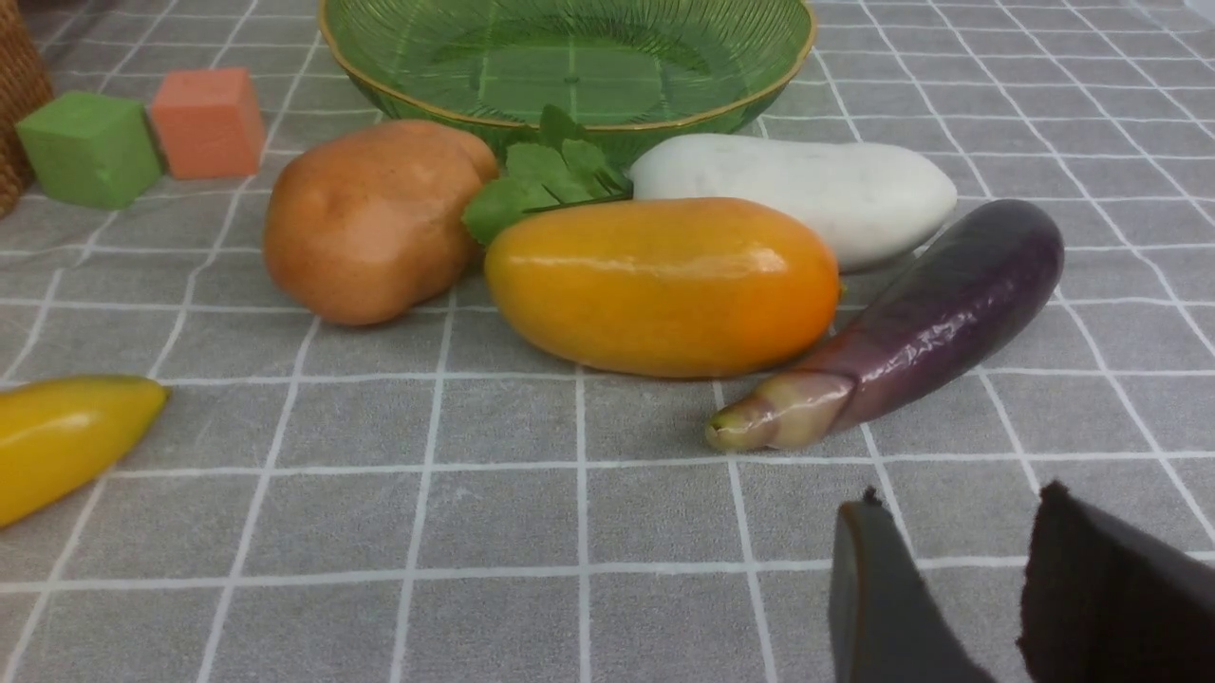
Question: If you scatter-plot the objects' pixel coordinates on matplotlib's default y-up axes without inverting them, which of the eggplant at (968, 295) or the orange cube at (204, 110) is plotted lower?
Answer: the orange cube

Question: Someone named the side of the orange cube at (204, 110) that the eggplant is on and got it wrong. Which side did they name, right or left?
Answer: left

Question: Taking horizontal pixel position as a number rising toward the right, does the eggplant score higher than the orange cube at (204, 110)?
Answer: yes

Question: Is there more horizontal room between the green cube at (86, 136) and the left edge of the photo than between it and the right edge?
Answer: no

